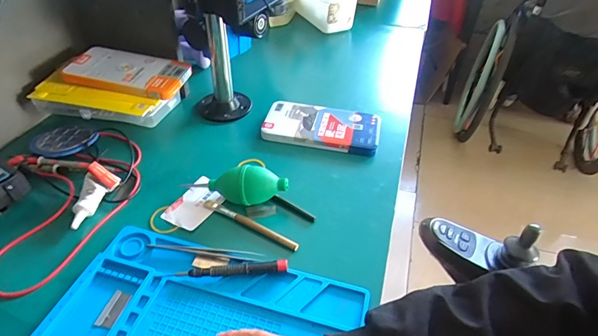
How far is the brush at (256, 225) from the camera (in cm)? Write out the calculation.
Edges: (205, 201), (298, 248)
Actual span parallel to the image plane ≈ 13.1 cm
Span in pixels = √((298 − 205)² + (248 − 201)²) = 104 px
Focal length ≈ 380 px
Depth = focal length × actual span / span in pixels = 380 × 13.1 / 104 = 47.9 cm
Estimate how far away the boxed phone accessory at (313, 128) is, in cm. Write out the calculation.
Edges: (264, 120), (380, 137)
Actual span parallel to the image plane ≈ 19.2 cm
Span in pixels = √((380 − 264)² + (137 − 120)²) = 117 px
Depth = focal length × actual span / span in pixels = 380 × 19.2 / 117 = 62.4 cm
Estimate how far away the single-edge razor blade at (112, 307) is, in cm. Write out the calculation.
Edges: (124, 292), (100, 327)
Actual span parallel to the image plane ≈ 4.4 cm
Span in pixels = √((124 − 100)² + (327 − 292)²) = 42 px
Depth = focal length × actual span / span in pixels = 380 × 4.4 / 42 = 39.8 cm
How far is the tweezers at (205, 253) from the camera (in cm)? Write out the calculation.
Edges: (146, 245), (260, 257)
Actual span parallel to the image plane ≈ 13.3 cm
Span in pixels = √((260 − 146)² + (257 − 245)²) = 115 px
Depth = focal length × actual span / span in pixels = 380 × 13.3 / 115 = 43.9 cm
